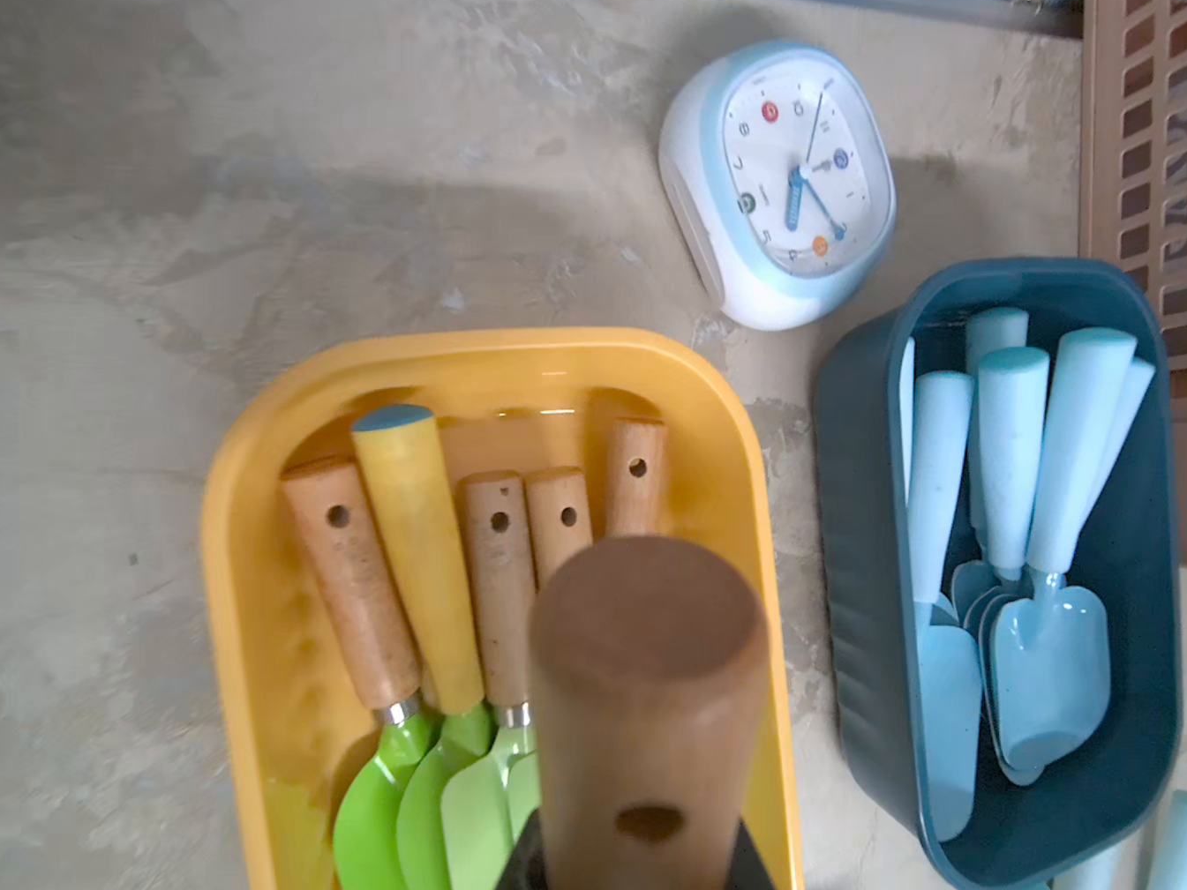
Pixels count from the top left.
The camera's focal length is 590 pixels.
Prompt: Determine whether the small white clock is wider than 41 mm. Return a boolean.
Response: true

